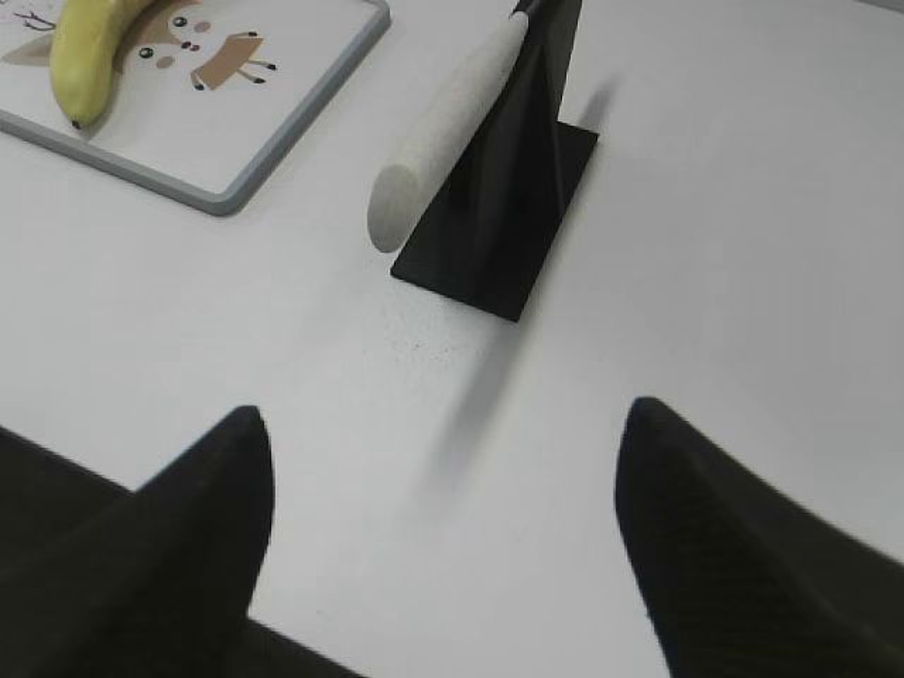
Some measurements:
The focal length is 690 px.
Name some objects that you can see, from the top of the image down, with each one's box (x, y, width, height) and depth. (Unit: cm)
- yellow banana: [51, 0, 103, 130], 43.7 cm
- white cutting board: [0, 0, 390, 213], 45.6 cm
- black metal stand: [391, 0, 206, 321], 36.0 cm
- white cylindrical roll: [367, 11, 161, 242], 23.7 cm

